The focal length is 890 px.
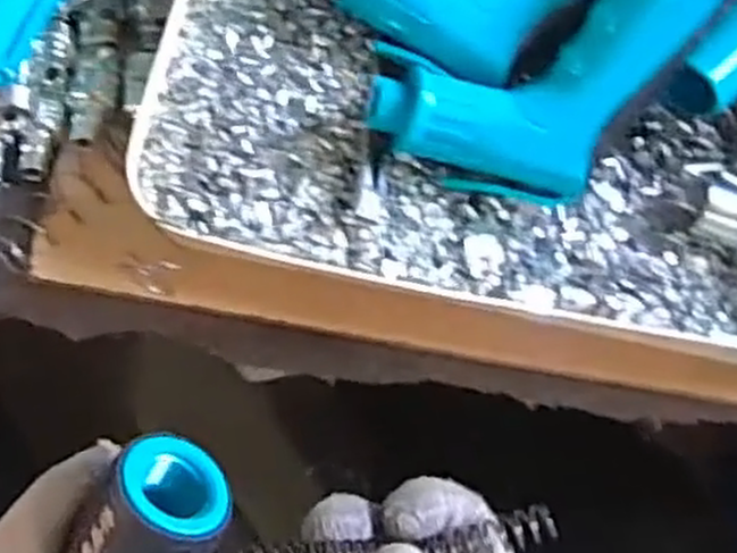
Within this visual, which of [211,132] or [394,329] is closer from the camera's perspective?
[211,132]

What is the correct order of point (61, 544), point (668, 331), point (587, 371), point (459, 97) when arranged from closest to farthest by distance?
point (61, 544), point (459, 97), point (668, 331), point (587, 371)

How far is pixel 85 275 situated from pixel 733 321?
261 mm

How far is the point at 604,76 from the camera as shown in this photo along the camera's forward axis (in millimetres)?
340

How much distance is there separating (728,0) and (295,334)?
20.7cm

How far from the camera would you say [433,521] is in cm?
31.9

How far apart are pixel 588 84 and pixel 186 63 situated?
0.506ft

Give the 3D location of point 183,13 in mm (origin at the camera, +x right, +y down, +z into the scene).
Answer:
(-78, -112, 365)

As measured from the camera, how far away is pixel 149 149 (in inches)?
13.61

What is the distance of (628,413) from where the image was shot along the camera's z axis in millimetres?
422

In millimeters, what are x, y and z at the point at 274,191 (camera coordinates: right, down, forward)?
(-37, -33, 348)

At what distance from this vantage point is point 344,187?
0.35 m

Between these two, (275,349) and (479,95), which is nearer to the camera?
(479,95)

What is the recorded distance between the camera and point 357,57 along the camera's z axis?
373 mm

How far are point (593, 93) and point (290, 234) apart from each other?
121 mm

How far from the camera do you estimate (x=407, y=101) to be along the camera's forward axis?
338 mm

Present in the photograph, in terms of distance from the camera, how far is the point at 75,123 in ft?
1.24

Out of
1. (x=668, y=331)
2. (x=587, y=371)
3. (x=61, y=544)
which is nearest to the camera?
(x=61, y=544)

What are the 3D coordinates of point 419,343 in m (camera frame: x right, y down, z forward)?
(0.020, 0.028, 0.398)

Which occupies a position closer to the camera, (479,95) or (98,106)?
(479,95)

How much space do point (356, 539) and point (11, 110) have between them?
0.22 meters

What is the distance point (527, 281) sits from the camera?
1.194 feet

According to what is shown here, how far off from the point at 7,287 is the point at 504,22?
23.2 centimetres
